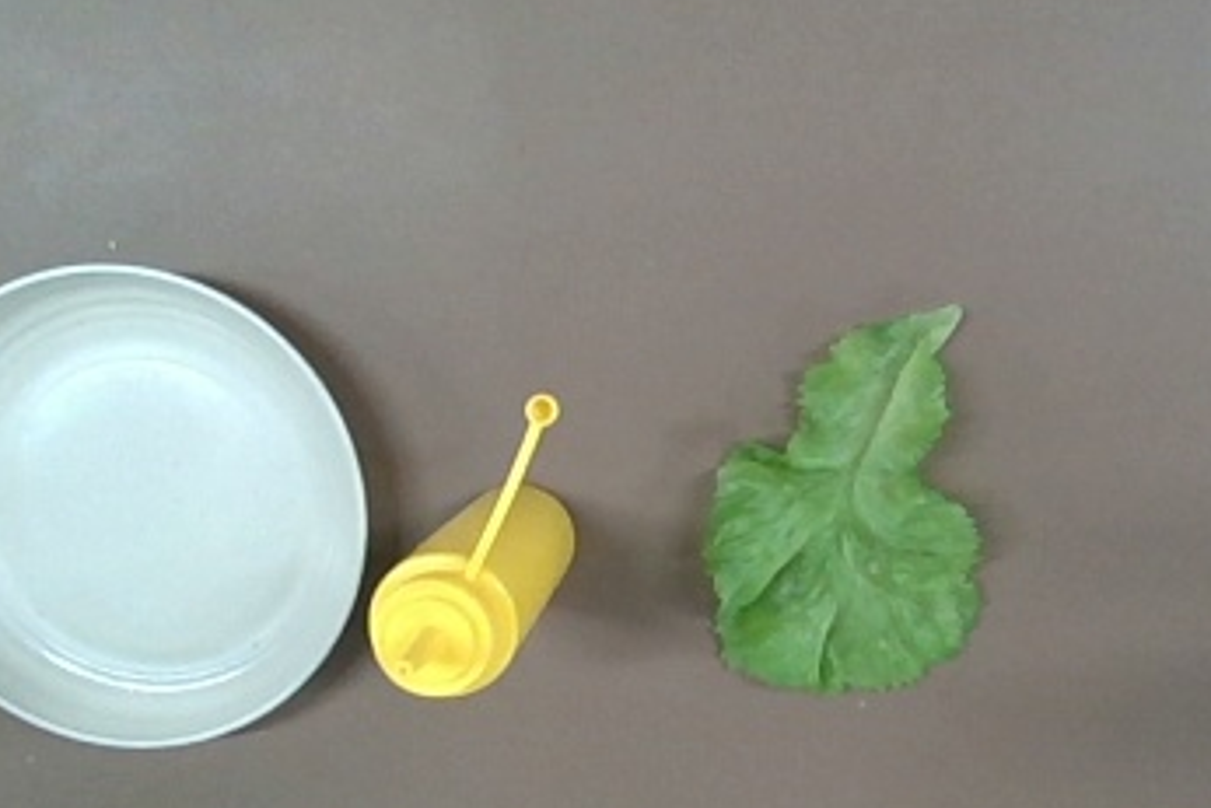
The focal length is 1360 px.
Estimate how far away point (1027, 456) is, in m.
0.560
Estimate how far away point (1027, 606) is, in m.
0.570
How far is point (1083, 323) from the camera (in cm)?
55.1
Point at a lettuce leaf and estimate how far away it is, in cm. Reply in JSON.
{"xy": [838, 557], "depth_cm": 55.3}
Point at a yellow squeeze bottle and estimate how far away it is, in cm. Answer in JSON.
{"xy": [456, 603], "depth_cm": 41.4}
